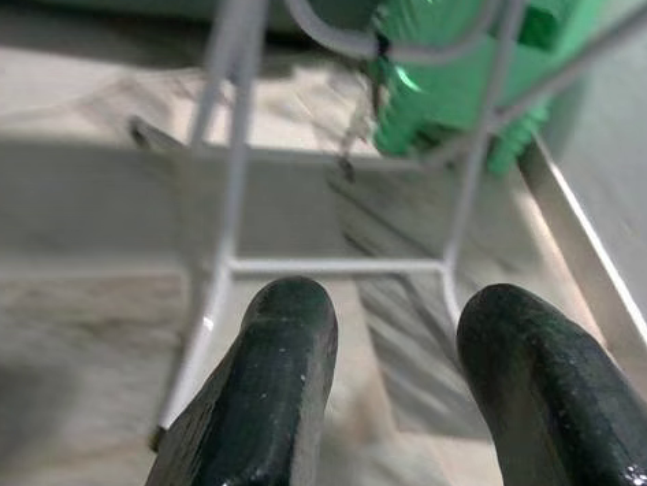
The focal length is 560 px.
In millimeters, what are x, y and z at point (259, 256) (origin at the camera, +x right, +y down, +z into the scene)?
(-108, 24, 964)

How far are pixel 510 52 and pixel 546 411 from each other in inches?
29.66

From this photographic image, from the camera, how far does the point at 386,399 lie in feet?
2.826

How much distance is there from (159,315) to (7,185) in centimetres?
33.6

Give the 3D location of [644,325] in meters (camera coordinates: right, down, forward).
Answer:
(0.595, 0.152, 0.986)

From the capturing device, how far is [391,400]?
0.863 metres

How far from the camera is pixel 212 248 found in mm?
945

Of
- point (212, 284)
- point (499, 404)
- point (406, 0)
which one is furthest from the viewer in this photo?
point (406, 0)

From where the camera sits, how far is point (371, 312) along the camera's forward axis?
3.096 ft

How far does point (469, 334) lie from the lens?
0.098 metres

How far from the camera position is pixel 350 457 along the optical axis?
0.798 metres

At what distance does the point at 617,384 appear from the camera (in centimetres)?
6.4

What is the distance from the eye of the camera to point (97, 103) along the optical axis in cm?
107.6

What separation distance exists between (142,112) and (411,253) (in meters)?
0.577

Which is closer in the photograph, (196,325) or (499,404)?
(499,404)

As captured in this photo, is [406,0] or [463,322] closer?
[463,322]

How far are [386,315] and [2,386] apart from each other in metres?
0.586

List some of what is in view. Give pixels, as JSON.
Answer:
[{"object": "green plastic stool", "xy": [483, 63]}]
